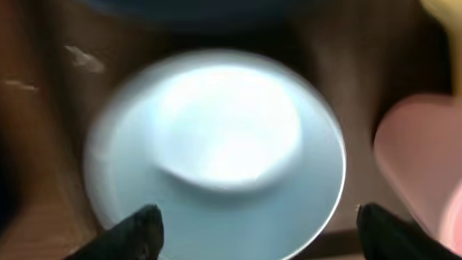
the bowl at pixel (217, 153) depth along approach from fingertips ... 0.088 m
the bowl at pixel (217, 153) left or right of hand ... Left
